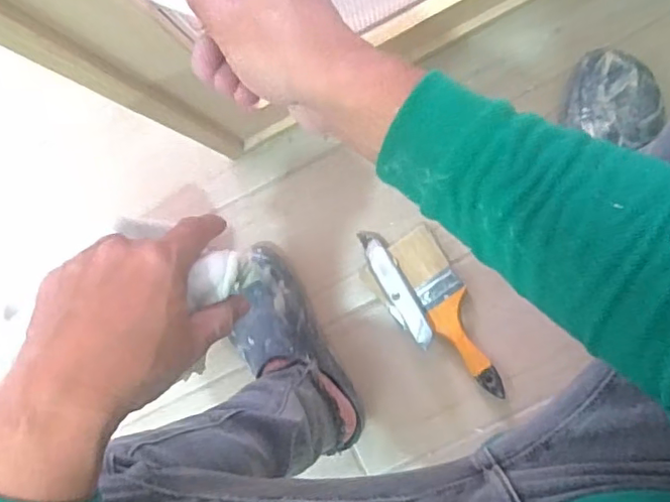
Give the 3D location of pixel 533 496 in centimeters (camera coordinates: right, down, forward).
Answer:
(11.8, 14.6, 35.3)

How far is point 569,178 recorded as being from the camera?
271 mm

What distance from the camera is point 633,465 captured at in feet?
1.189

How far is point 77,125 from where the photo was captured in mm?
839

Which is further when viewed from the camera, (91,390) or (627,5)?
(627,5)

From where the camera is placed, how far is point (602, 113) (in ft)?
2.238

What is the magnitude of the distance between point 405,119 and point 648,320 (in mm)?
146

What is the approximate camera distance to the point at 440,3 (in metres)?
0.664

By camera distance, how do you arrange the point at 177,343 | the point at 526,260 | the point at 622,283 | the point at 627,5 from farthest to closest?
the point at 627,5, the point at 177,343, the point at 526,260, the point at 622,283

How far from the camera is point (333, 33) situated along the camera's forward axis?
1.013 ft

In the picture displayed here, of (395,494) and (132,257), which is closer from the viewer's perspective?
(132,257)

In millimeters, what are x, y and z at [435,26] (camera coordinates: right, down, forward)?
(122, -274, 724)

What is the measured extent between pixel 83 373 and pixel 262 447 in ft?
1.035

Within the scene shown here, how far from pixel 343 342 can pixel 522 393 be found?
0.234 meters

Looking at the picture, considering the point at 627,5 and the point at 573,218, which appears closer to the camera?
the point at 573,218

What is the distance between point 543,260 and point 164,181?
0.667 metres

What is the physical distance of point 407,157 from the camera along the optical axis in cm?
30.7

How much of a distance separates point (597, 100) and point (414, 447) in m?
0.484

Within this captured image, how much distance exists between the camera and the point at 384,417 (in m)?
0.778

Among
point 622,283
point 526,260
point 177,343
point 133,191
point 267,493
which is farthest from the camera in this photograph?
point 133,191

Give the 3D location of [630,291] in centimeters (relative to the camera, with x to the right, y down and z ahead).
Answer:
(13.2, 1.8, 26.5)

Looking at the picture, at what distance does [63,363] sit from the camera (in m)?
0.287

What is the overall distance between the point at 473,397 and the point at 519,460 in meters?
0.356
